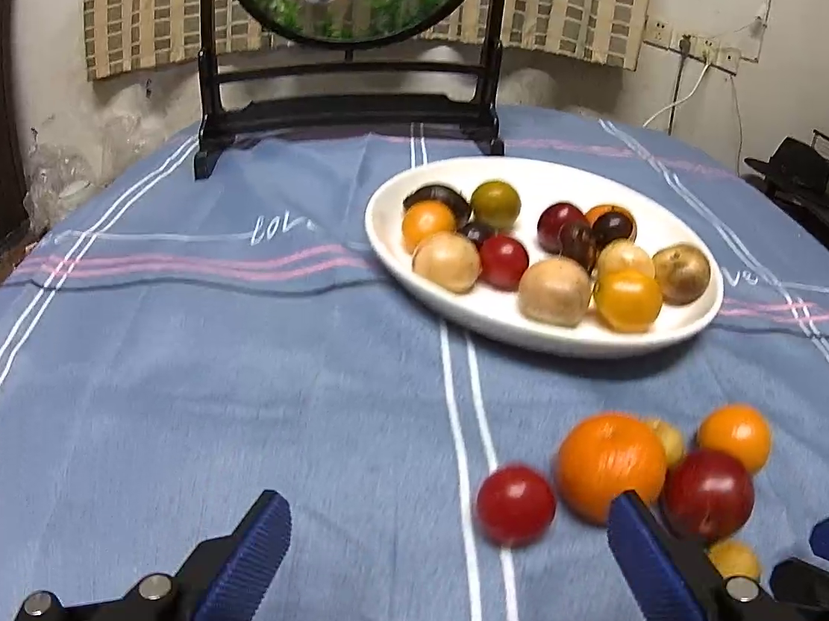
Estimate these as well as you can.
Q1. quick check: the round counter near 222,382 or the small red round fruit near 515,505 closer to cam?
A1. The small red round fruit.

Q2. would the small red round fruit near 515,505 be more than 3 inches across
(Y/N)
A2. N.

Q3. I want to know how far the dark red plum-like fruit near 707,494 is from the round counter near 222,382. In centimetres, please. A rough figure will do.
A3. Approx. 23 centimetres.

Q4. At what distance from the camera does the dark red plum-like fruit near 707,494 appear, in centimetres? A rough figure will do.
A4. Approx. 16 centimetres.

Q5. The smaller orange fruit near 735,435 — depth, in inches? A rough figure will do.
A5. Approx. 7 inches.

